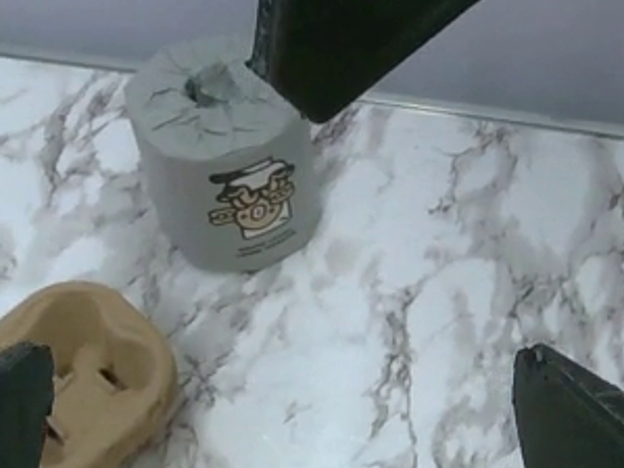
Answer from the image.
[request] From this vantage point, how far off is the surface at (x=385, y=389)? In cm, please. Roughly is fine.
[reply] 48
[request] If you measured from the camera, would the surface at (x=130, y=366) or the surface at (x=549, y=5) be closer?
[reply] surface at (x=130, y=366)
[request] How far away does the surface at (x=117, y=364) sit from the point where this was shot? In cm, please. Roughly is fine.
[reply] 46
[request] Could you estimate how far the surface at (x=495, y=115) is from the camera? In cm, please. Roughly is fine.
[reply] 61
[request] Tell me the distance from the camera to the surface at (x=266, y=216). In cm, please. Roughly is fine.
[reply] 49
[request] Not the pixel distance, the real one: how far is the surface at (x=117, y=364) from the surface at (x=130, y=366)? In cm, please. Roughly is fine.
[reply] 1
